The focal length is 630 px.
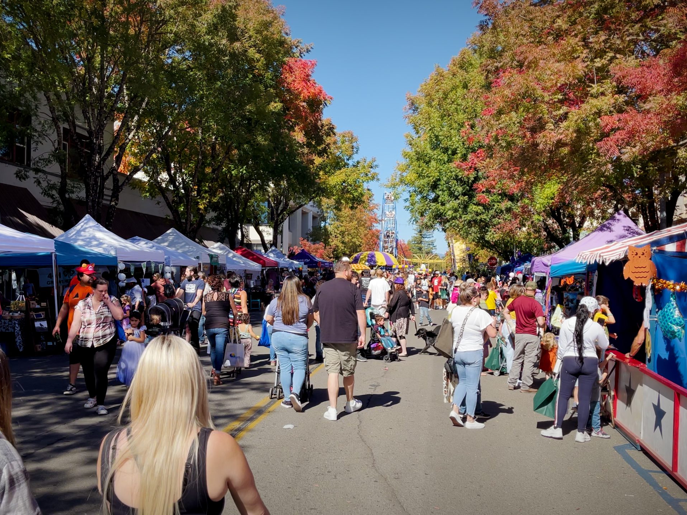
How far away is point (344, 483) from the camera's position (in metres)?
5.56

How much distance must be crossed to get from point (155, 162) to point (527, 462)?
21390mm

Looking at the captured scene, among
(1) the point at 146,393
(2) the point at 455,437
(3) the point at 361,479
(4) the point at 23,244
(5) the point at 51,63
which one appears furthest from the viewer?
(5) the point at 51,63

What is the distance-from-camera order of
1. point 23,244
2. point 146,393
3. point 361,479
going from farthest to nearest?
point 23,244 > point 361,479 > point 146,393

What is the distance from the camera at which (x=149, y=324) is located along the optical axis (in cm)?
890

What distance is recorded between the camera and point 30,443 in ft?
21.3

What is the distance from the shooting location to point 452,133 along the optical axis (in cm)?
3045

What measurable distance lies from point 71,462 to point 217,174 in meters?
21.6

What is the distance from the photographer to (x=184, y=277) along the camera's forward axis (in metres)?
15.4

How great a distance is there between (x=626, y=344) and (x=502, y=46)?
975 cm

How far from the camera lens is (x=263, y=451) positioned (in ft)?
21.0

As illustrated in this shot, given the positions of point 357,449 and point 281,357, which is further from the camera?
point 281,357

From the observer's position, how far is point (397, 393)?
9866mm

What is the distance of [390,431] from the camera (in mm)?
7481

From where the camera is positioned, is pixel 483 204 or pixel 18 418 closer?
pixel 18 418

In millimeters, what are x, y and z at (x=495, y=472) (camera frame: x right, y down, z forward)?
(1416, 2018, 6055)

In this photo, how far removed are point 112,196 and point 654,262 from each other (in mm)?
16890

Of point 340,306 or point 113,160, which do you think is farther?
point 113,160

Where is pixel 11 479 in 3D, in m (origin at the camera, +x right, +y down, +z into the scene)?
(-1.15, 0.77, 2.12)

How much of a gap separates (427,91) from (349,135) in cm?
565

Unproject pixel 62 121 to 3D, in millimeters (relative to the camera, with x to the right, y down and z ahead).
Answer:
(-9460, -4570, 20656)

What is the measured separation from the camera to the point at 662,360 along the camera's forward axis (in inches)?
330

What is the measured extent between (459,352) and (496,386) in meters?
3.80
